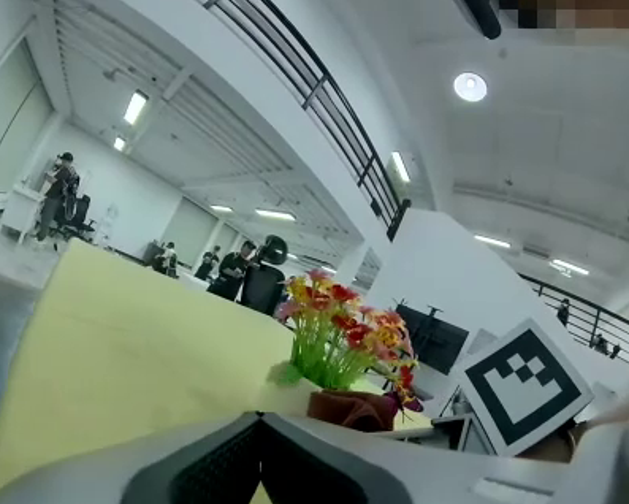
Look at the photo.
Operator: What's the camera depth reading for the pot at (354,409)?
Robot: 0.18 m
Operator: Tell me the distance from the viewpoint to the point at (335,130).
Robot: 3.31 m
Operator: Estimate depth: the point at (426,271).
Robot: 4.21 m
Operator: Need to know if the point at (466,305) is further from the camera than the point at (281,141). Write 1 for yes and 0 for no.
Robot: 1
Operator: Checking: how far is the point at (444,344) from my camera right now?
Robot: 3.28 m
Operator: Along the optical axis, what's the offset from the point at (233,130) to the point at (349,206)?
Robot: 0.51 m
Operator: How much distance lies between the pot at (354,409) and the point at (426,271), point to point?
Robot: 4.48 m
